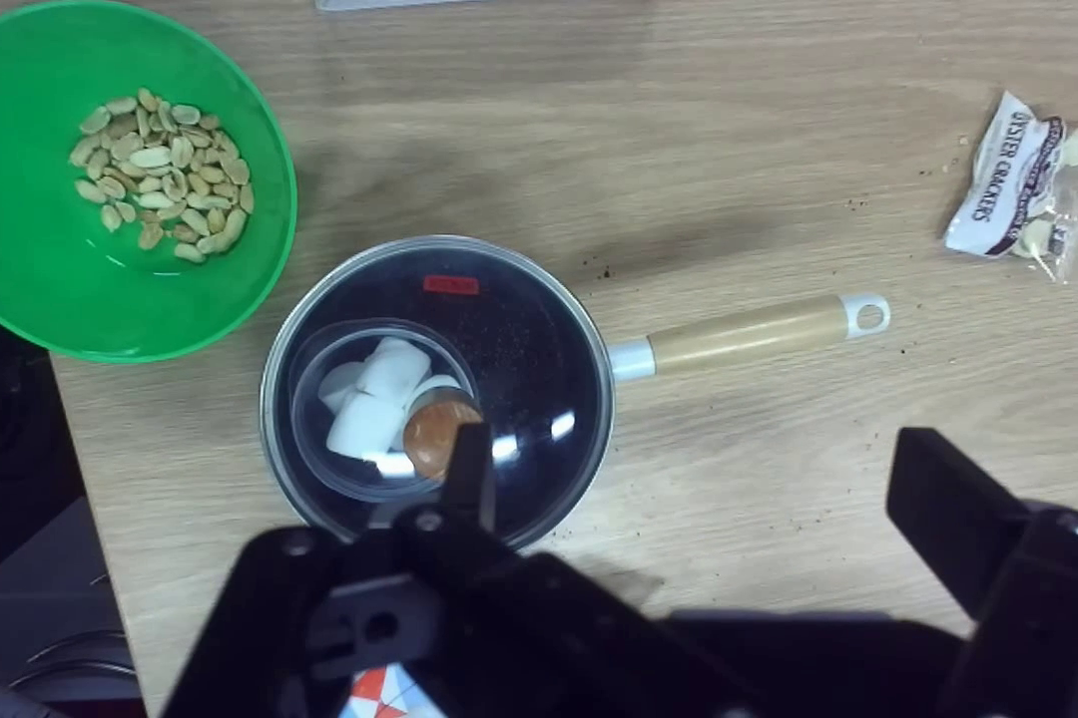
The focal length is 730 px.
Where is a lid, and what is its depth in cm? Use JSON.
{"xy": [496, 363], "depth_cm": 35.2}
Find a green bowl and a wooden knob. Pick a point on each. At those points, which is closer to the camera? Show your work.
Green bowl: pixel (13, 229), depth ≈ 34.3 cm
Wooden knob: pixel (436, 437), depth ≈ 28.9 cm
Compare the depths: 28.9 < 34.3
Closer to the camera: wooden knob
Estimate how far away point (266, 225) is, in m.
0.36
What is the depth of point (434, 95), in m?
0.40
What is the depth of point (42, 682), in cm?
64.9
